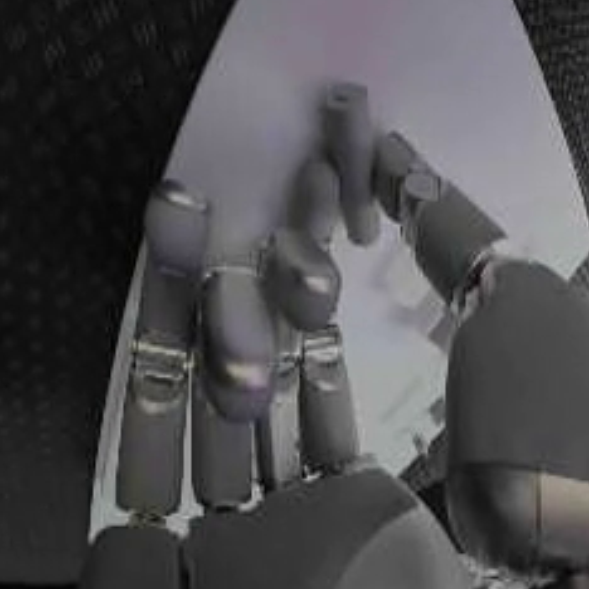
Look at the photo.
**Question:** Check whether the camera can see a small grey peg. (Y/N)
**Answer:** Y

